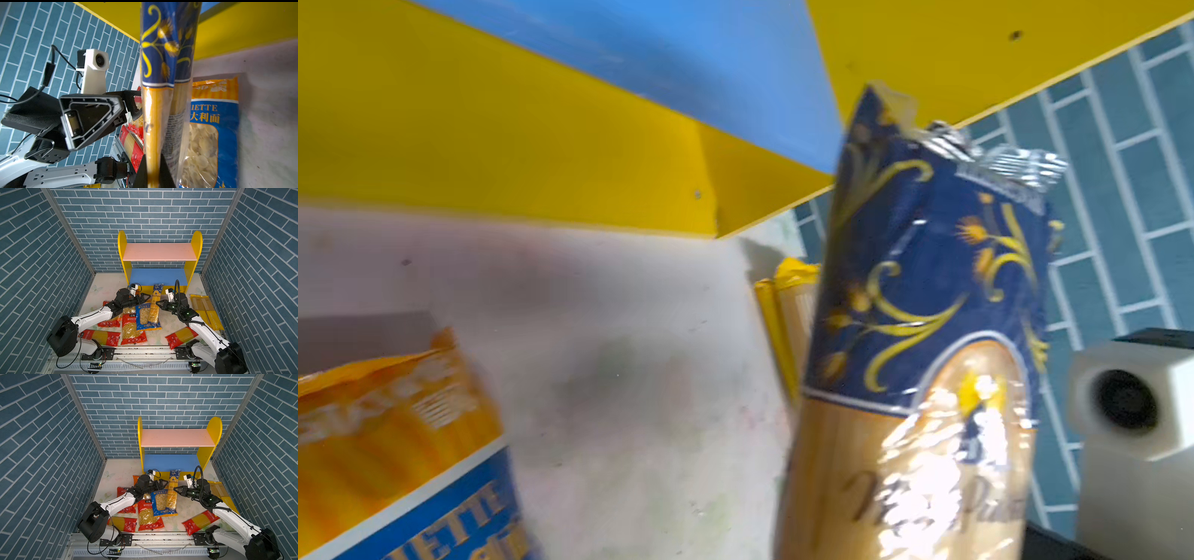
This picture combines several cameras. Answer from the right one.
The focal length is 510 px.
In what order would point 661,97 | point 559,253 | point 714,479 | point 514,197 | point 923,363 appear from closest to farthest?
point 923,363
point 661,97
point 514,197
point 559,253
point 714,479

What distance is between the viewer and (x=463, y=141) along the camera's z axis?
0.910 ft

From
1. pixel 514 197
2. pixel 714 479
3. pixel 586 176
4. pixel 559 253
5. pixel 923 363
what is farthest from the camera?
pixel 714 479

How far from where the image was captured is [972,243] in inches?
4.51

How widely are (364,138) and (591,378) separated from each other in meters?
0.165

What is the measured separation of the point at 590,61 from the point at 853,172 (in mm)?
116

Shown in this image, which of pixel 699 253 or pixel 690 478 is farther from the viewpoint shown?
pixel 699 253

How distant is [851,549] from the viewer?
0.345 ft

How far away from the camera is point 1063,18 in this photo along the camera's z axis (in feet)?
1.138

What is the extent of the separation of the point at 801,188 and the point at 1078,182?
1.116 feet

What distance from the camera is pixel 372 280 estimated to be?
22.6 cm

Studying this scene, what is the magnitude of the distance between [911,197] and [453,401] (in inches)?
7.41

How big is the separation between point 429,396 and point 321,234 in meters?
0.089

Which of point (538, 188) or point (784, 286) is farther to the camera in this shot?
point (784, 286)

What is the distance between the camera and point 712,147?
0.486m

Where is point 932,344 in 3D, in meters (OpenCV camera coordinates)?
(0.040, 0.014, 0.110)

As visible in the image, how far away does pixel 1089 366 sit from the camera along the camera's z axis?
6.50 inches

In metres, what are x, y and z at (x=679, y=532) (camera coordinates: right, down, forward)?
(-0.047, 0.163, 0.337)

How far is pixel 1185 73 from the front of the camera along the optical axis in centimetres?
52.8

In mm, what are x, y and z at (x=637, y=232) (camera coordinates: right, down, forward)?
(-87, -32, 392)

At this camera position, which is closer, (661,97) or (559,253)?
(661,97)

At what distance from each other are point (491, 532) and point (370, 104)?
0.197m

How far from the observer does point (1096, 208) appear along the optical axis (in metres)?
0.564
